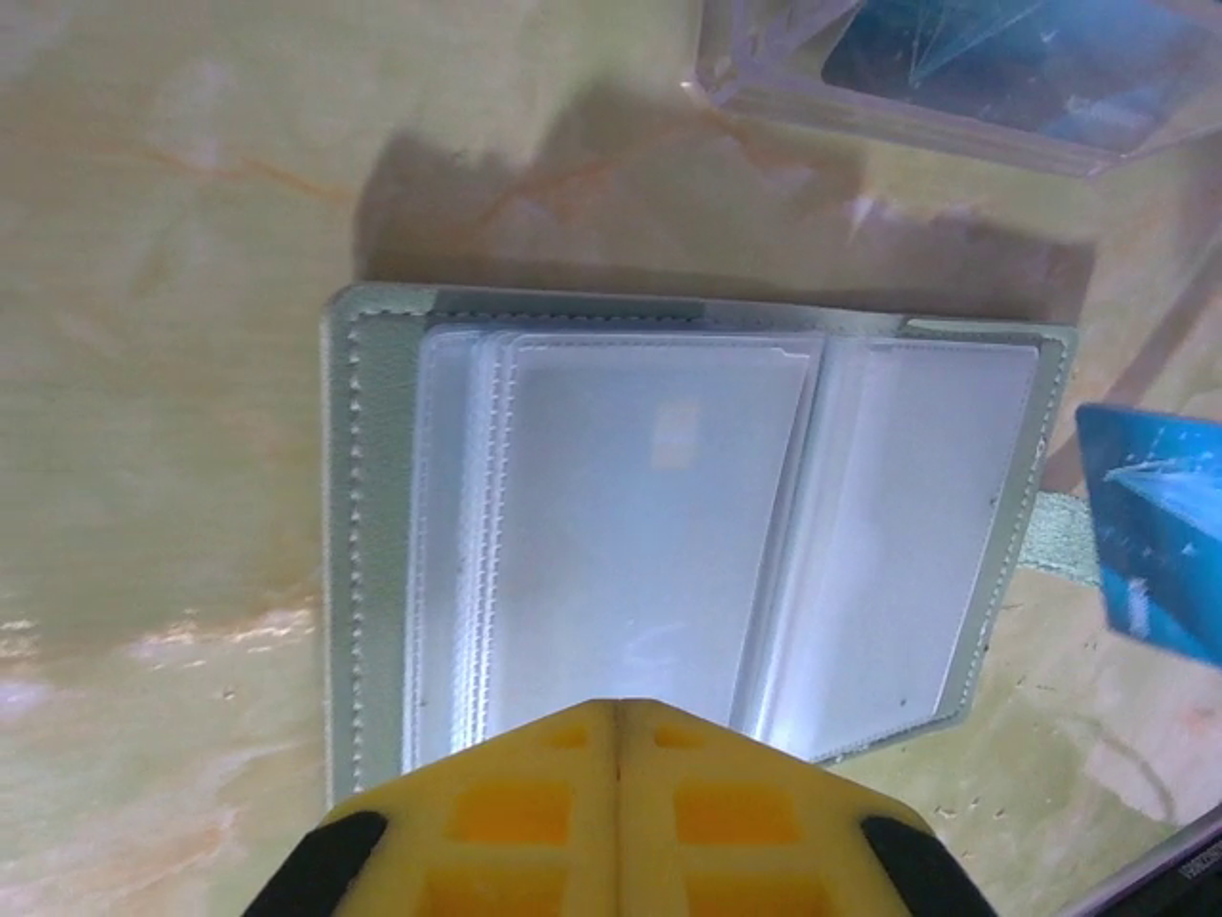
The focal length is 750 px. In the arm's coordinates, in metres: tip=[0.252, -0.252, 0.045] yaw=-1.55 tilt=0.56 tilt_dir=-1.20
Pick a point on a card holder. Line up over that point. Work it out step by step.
Card holder: pixel (363, 553)
Where the gripper would land: (549, 616)
Gap right in the picture ≈ -0.025 m
Gap up in the picture ≈ 0.012 m
Picture right, in the arm's axes = (cos(yaw), sin(yaw)) = (cos(-1.55), sin(-1.55)) = (0.021, -1.000)
Picture up, in the arm's axes = (-sin(yaw), cos(yaw)) = (1.000, 0.021)
Move = gap right · picture right + gap up · picture up = -0.025 · (0.021, -1.000) + 0.012 · (1.000, 0.021) = (0.011, 0.025) m
New position = tip + move = (0.252, -0.252) + (0.011, 0.025) = (0.263, -0.227) m
Distance to move = √(0.011² + 0.025²) = 0.027 m
Lined up before the move (within 0.02 m)? 0.027 ≥ 0.02, so no
